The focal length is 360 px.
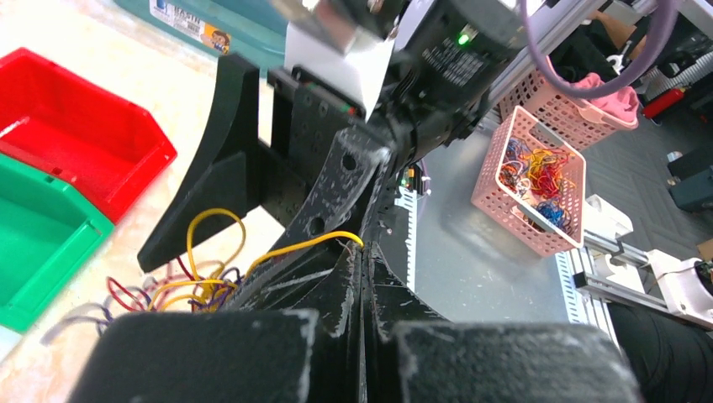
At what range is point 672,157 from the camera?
3794 mm

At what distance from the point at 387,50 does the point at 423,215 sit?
501 mm

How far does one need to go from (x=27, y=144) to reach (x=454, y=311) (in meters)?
0.60

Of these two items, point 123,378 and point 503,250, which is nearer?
point 123,378

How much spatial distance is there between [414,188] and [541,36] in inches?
16.48

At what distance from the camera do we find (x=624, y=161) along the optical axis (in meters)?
3.19

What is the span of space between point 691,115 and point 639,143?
177.1cm

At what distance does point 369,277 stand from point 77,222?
0.41 m

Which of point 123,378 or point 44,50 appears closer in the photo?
point 123,378

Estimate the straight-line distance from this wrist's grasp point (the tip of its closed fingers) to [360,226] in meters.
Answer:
0.03

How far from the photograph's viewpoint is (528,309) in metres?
0.64

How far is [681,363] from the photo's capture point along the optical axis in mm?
728

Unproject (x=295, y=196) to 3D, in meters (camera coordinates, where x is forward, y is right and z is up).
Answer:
(0.210, -0.039, 0.003)

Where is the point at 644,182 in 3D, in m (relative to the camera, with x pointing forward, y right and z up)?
(3.166, 2.487, 0.168)

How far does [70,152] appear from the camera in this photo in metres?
0.43

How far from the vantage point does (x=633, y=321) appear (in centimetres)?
73.6

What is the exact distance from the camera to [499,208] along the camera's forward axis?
68.8cm

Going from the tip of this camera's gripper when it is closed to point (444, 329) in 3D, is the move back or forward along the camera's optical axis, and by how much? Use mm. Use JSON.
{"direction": "back", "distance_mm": 116}

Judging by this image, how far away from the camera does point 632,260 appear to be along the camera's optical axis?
33.70 inches

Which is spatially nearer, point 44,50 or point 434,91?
point 434,91

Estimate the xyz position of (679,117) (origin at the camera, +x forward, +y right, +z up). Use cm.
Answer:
(464.3, 410.4, 109.4)

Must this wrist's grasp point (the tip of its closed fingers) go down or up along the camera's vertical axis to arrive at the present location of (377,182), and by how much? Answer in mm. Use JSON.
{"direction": "up", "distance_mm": 28}

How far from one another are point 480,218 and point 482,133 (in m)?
0.26

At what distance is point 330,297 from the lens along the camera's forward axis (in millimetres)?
87

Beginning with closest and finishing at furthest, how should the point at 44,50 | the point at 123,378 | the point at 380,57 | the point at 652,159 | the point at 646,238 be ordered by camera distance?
the point at 123,378
the point at 380,57
the point at 44,50
the point at 646,238
the point at 652,159

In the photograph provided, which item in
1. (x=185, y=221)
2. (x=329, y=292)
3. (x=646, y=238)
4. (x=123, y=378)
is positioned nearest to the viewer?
(x=123, y=378)

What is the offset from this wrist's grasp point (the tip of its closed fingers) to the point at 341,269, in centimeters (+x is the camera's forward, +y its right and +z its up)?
(-4.2, -0.6, -0.1)
